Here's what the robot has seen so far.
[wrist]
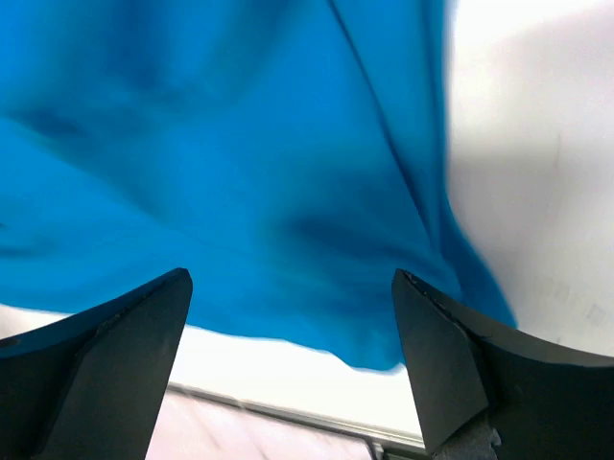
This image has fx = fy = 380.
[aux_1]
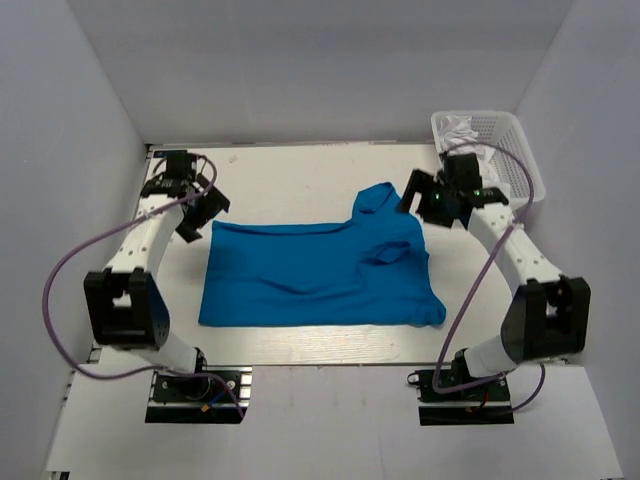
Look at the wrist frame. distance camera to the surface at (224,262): 0.24 meters.
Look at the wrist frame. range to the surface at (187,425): 0.41 meters.
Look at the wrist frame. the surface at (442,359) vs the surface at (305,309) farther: The surface at (305,309).
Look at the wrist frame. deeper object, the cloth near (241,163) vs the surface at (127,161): The surface at (127,161).
